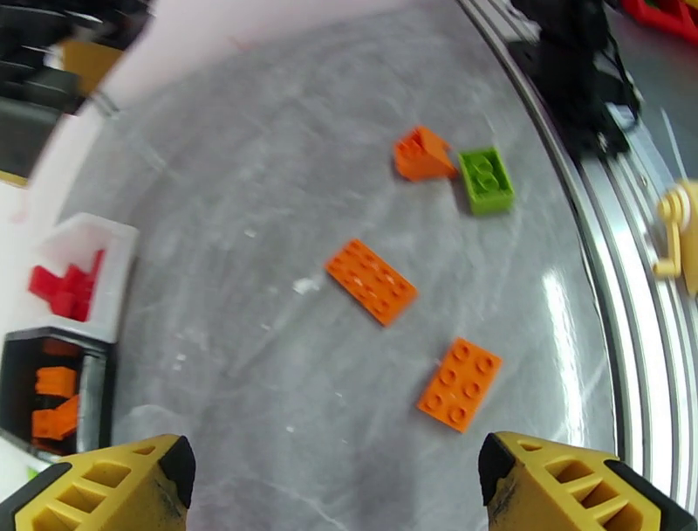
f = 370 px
Question: For someone standing behind the camera and facing the same way, is the green lego near x=486, y=180 to their left or right of the flat orange legos?
Answer: right

Question: If this shot were displayed unmirrored, unlike a selfie preview, is the flat orange legos on the right or left of the green lego near x=486, y=180?
Answer: left

Question: With y pointing up, when moving the mouse from the flat orange legos to the green lego near x=486, y=180, is the vertical offset positive or negative?
Answer: positive

